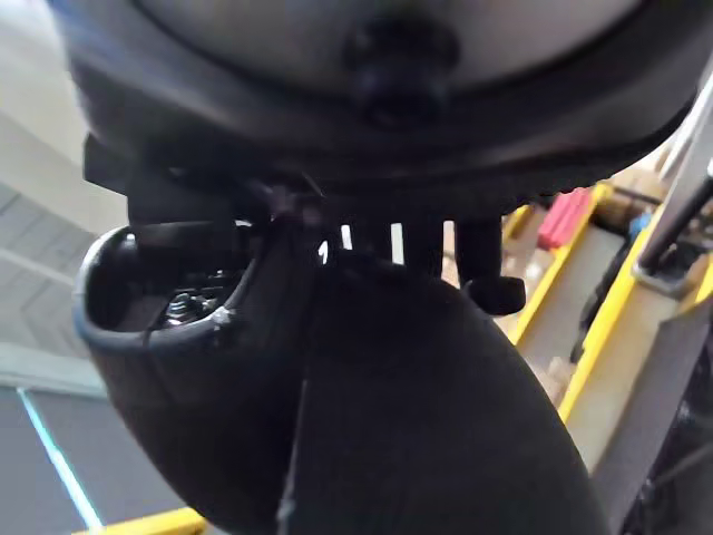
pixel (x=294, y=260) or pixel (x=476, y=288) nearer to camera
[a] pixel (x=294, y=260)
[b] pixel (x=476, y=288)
a

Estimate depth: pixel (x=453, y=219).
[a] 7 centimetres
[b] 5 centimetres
a

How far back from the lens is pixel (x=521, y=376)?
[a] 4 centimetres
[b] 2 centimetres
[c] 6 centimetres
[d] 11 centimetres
c

